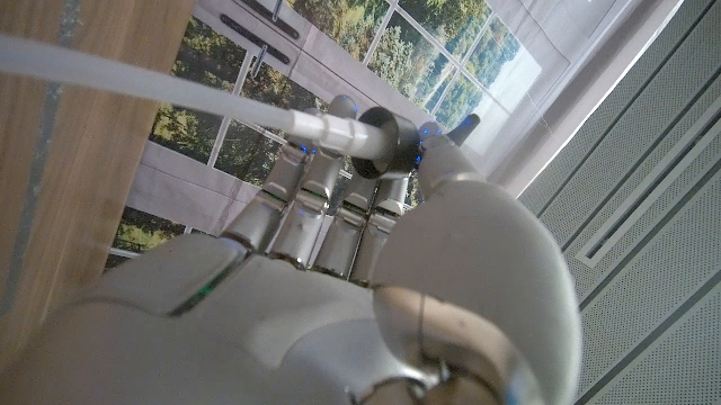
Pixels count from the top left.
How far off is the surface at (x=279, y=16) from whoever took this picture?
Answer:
The camera sees the surface at (x=279, y=16) at a depth of 17.9 in.
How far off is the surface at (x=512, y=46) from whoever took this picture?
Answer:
The camera sees the surface at (x=512, y=46) at a depth of 22.8 in.
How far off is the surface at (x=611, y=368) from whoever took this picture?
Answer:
The camera sees the surface at (x=611, y=368) at a depth of 37.1 in.
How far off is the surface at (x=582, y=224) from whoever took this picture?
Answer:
The camera sees the surface at (x=582, y=224) at a depth of 45.8 in.
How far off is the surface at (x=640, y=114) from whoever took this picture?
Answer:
The camera sees the surface at (x=640, y=114) at a depth of 45.1 in.
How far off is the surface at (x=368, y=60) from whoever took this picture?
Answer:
The camera sees the surface at (x=368, y=60) at a depth of 20.6 in.
